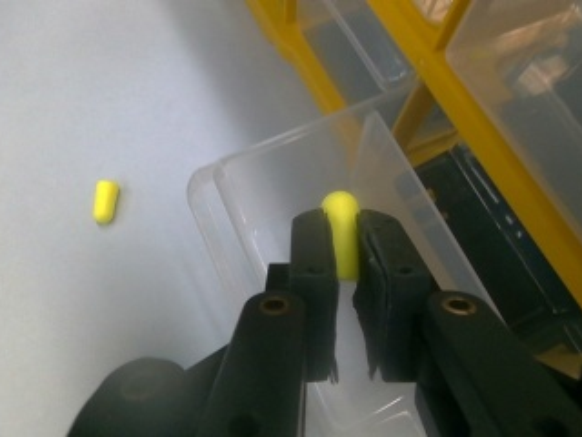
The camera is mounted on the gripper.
What distance separates the spot at pixel (210, 159) from the small yellow foam earplug located at (341, 228) (cm)? Return JSON.
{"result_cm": 18}

What distance separates the spot at pixel (208, 263) from the spot at pixel (471, 270) (cm)? Return JSON.
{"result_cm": 15}

What distance separates the spot at pixel (331, 42) from the spot at pixel (570, 259) (cm)? Return JSON.
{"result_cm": 17}

What distance separates the spot at pixel (57, 126) from the spot at pixel (573, 241) (cm)? Return JSON.
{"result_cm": 29}

Which object lies further away from the lens, the small yellow foam earplug located at (341, 228) or the spot at pixel (210, 159)? Return JSON.
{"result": "spot at pixel (210, 159)"}

Tell me the distance from the viewpoint to the spot at pixel (573, 241). Give it in cm. Return JSON.
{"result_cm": 12}

From the camera's viewpoint, is the spot at pixel (471, 270) closer in than the spot at pixel (208, 263)? Return JSON.
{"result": true}

